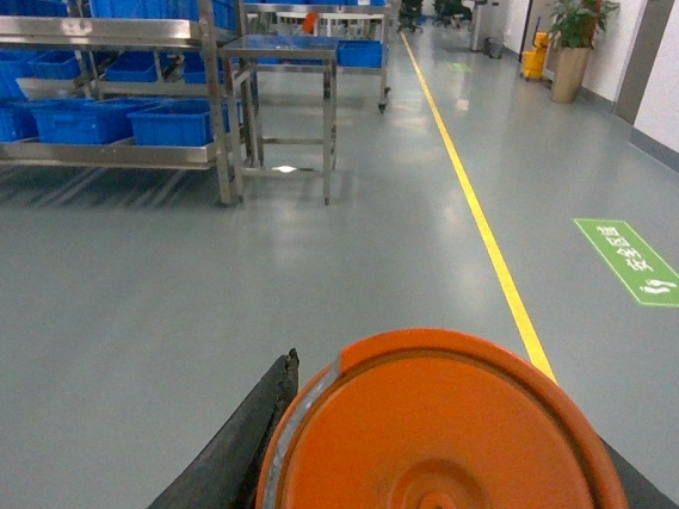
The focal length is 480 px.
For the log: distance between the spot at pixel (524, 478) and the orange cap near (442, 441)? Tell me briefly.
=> Approximately 15 millimeters.
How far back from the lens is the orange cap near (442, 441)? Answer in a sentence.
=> That's 63 millimeters.
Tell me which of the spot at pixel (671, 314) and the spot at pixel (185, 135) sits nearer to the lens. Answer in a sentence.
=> The spot at pixel (671, 314) is closer to the camera.
